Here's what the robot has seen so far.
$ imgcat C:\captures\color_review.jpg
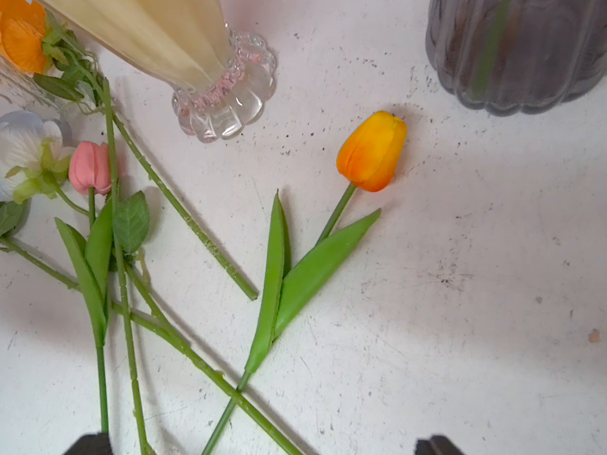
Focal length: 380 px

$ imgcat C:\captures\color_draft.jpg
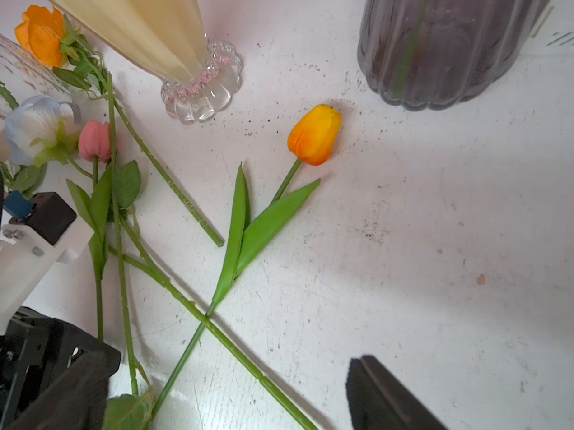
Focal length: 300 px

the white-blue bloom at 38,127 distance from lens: 0.282 meters.
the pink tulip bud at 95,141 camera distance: 0.291 meters.
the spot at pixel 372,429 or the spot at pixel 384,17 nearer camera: The spot at pixel 372,429.
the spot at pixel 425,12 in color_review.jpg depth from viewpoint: 0.278 meters.
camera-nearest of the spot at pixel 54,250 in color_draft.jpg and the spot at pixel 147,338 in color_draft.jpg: The spot at pixel 54,250 in color_draft.jpg.
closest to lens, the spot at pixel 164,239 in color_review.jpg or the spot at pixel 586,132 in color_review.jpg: The spot at pixel 586,132 in color_review.jpg.
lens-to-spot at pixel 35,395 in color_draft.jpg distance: 0.173 meters.
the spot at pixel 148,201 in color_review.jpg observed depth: 0.312 meters.
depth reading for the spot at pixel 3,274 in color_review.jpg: 0.346 meters.
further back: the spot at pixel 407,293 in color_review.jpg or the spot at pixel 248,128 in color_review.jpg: The spot at pixel 248,128 in color_review.jpg.
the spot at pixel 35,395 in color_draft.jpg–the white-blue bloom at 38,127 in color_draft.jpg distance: 0.249 meters.
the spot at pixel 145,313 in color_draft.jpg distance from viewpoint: 0.265 meters.
